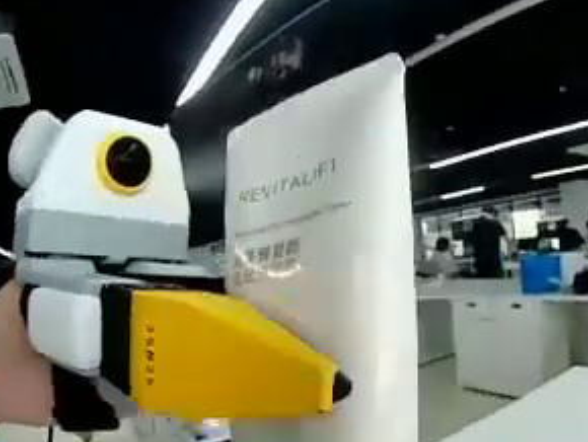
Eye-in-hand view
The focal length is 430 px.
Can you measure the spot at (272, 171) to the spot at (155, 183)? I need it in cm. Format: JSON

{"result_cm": 9.7}

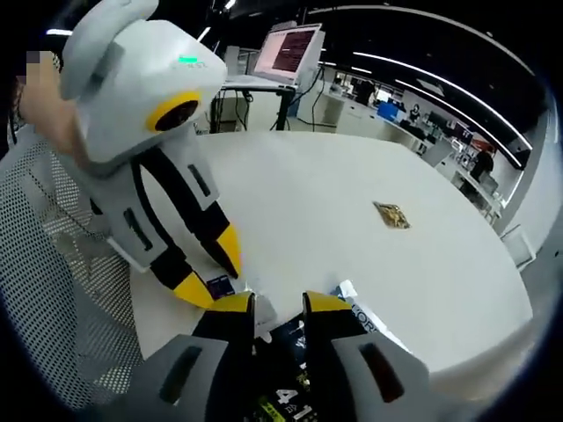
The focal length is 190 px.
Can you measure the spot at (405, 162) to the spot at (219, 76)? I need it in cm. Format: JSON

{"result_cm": 77.6}

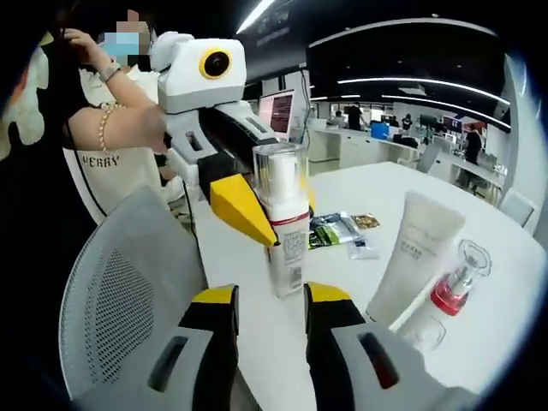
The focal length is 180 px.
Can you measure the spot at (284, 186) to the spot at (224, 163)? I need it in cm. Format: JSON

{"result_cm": 4.1}

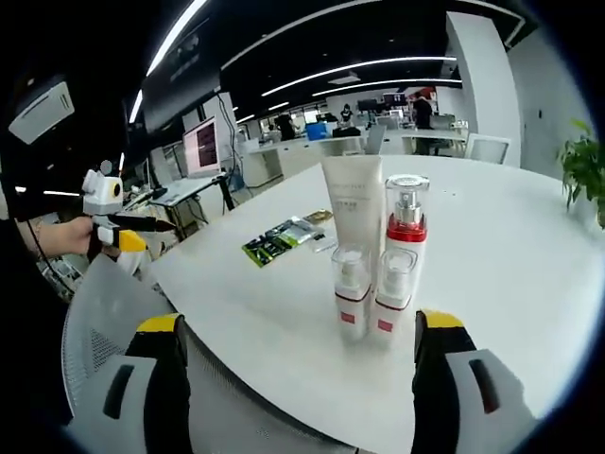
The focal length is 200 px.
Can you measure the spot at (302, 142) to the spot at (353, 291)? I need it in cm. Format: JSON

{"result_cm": 302.1}

